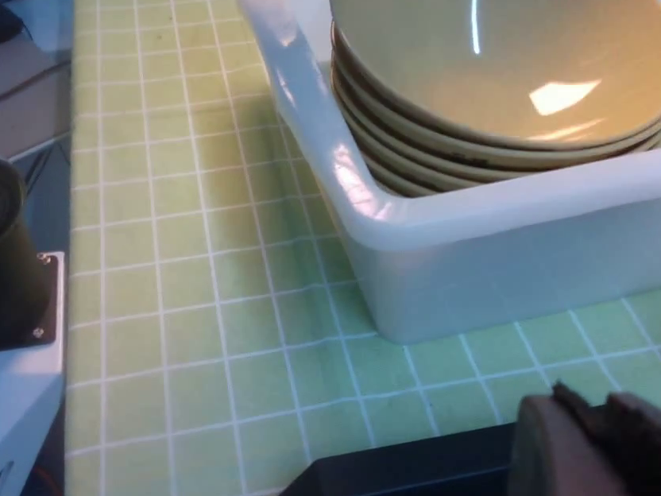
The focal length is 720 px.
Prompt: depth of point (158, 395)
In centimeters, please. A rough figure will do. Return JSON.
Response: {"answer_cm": 45}

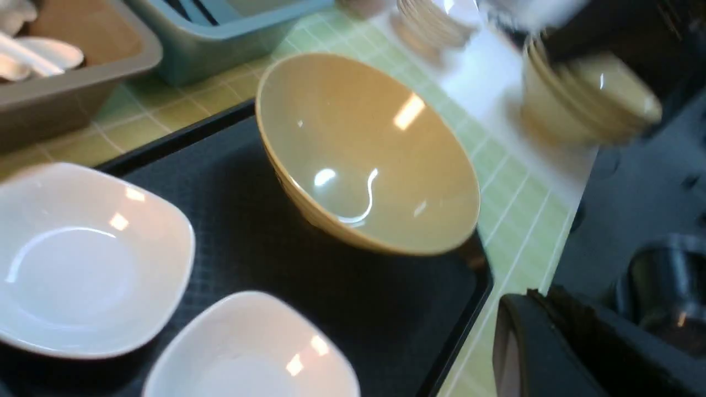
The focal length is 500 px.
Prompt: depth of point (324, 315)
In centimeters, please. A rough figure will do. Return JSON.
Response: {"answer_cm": 40}

